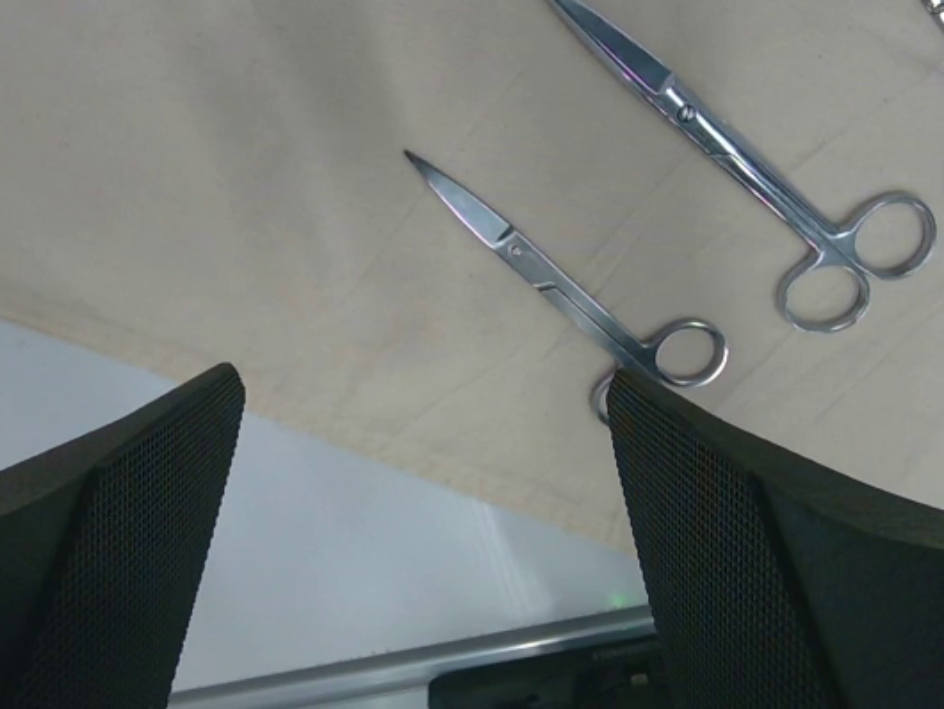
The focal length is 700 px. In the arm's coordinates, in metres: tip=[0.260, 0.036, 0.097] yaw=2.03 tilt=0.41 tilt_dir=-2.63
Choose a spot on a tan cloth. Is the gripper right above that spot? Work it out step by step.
Tan cloth: pixel (145, 77)
Going straight down, the gripper lands at: (431, 237)
Gap right in the image ≈ -0.083 m
Gap up in the image ≈ 0.050 m
Image right, in the arm's axes = (cos(yaw), sin(yaw)) = (cos(2.03), sin(2.03)) = (-0.443, 0.896)
Image up, in the arm's axes = (-sin(yaw), cos(yaw)) = (-0.896, -0.443)
Move = gap right × image right + gap up × image up = -0.083 × (-0.443, 0.896) + 0.050 × (-0.896, -0.443) = (-0.008, -0.097) m
Goal = tip + move = (0.260, 0.036) + (-0.008, -0.097) = (0.252, -0.061) m
Length of the move = √((-0.008)² + (-0.097)²) = 0.097 m
Lined up (within 0.02 m)? 0.097 ≥ 0.02, so no
